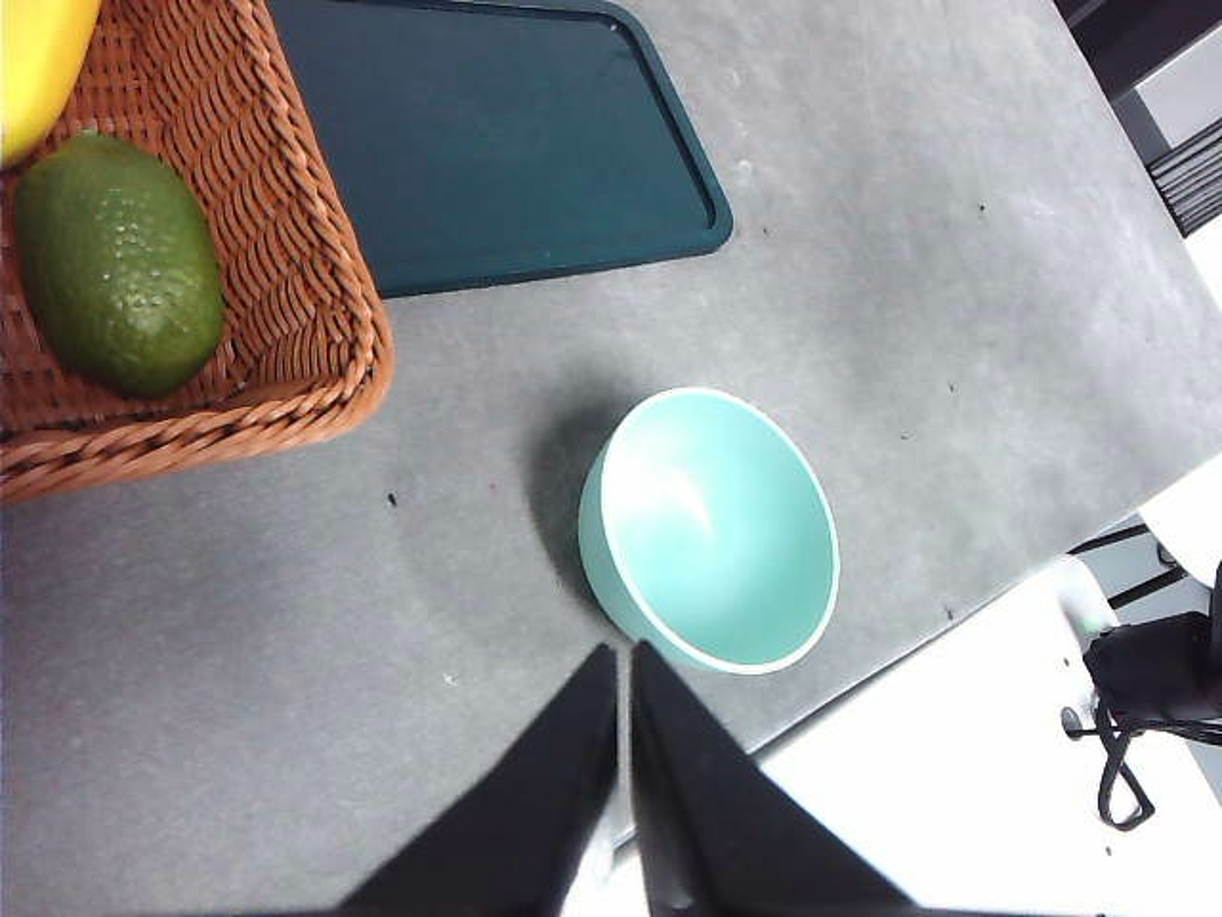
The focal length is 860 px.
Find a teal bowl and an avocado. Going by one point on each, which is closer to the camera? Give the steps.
Teal bowl: at (711, 530), depth ≈ 41.9 cm
Avocado: at (121, 260), depth ≈ 25.2 cm
Compare the depths: 25.2 < 41.9
Answer: avocado
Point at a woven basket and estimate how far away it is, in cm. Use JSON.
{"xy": [289, 287], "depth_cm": 30.0}
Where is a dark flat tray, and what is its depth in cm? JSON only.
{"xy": [487, 144], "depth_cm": 42.9}
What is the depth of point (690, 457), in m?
0.41
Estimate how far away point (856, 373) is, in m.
0.53
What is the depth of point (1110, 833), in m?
0.49
